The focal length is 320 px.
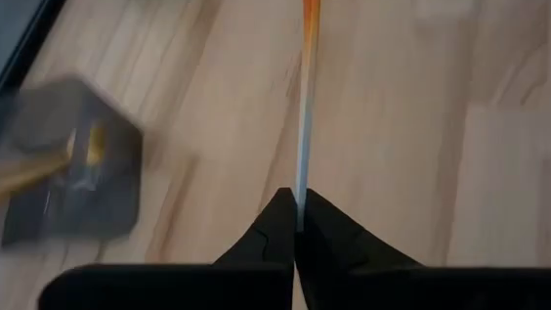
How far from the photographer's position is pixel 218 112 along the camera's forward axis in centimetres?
30.3

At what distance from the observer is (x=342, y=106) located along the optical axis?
0.875 feet

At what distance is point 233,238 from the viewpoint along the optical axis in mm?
258

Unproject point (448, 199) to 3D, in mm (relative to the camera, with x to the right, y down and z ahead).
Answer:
(120, 31, 220)

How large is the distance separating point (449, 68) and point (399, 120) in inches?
2.28

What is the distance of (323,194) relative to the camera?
24.8 cm

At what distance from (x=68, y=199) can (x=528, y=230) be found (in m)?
0.31

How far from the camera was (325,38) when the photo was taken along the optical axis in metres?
0.29

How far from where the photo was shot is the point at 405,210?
0.742ft

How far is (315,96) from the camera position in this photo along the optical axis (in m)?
0.28

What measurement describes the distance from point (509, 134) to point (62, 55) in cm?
50.2

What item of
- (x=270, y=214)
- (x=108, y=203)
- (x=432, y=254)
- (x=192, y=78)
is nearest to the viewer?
(x=270, y=214)

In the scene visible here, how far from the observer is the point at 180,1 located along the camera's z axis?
0.37 m

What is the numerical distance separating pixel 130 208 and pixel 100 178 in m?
0.04

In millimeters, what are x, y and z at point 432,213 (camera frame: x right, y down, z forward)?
(109, 41, 220)

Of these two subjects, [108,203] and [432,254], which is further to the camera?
[108,203]

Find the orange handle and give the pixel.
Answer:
[311,0]

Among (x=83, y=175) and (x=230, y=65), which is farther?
(x=230, y=65)
